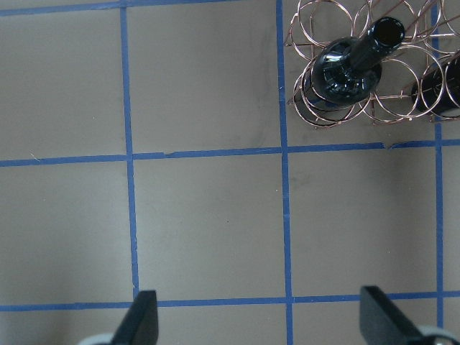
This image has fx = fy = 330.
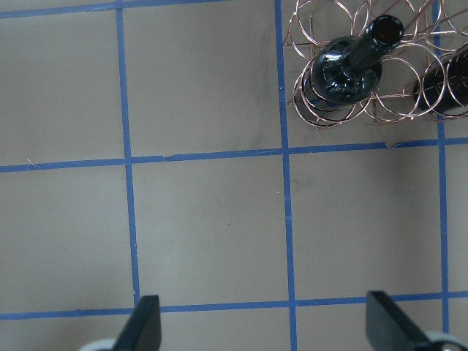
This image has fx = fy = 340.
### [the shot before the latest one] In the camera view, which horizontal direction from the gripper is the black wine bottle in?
right

